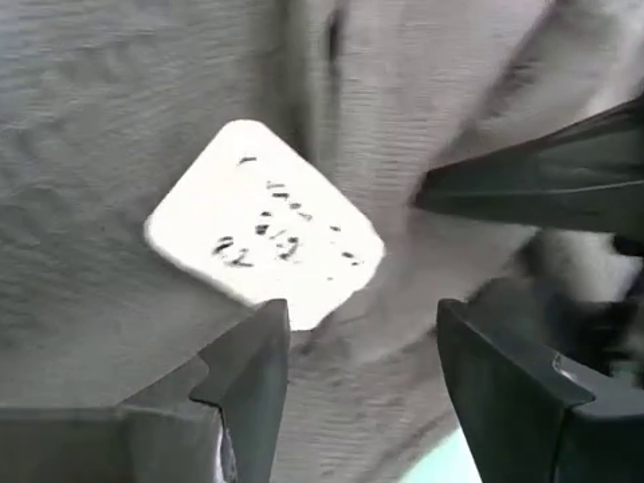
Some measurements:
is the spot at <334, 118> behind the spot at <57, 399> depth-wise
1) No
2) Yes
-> 2)
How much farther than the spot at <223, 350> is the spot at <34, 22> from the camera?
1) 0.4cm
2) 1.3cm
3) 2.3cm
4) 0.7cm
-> 3)
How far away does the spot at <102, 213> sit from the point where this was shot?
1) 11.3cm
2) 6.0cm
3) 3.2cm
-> 1)
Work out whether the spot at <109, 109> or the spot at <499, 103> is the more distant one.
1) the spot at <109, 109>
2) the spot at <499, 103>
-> 2)
